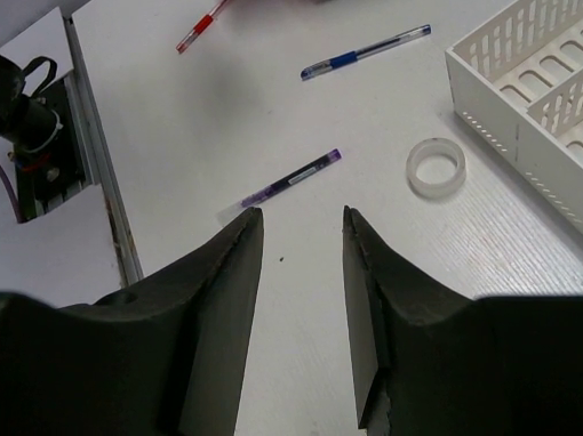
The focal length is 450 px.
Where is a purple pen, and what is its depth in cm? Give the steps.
Position in the image: (292, 179)
Endpoints: (220, 219), (340, 151)
Size in pixels = √((340 − 220)² + (219 − 151)²) = 138 px
Actual size ≈ 14.4 cm
Distance from the camera = focal length × actual size ÷ size in pixels = 450 × 14.4 ÷ 138 = 47.0 cm
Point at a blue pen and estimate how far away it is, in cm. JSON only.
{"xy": [342, 59], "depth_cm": 49.7}
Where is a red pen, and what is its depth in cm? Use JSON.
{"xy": [205, 22], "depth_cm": 61.5}
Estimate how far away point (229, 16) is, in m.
0.612
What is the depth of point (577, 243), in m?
0.341
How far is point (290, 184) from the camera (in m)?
0.452
